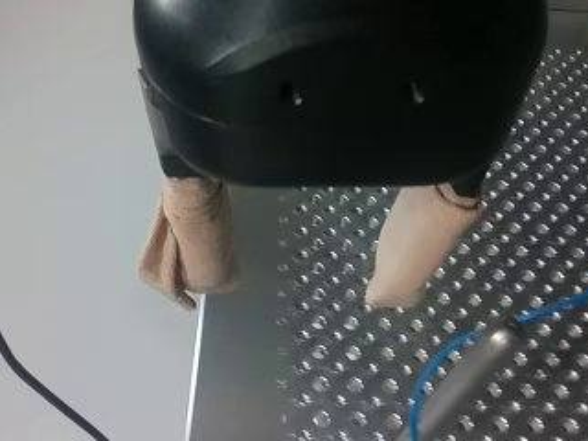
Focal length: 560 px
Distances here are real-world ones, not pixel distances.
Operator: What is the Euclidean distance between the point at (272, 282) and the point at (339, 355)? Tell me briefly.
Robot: Looks like 6.5 cm.
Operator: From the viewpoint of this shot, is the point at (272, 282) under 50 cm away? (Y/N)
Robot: Y
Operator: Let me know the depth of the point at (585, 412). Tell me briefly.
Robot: 32.6 cm, roughly.
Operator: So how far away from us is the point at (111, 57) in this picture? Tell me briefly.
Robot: Around 50.8 cm.
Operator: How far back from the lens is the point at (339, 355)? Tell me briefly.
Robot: 33.4 cm or so.
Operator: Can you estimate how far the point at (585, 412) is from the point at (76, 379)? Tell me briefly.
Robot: Roughly 29.4 cm.
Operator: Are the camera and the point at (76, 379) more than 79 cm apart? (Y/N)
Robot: N
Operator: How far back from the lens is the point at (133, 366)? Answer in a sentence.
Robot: Its depth is about 32.3 cm.
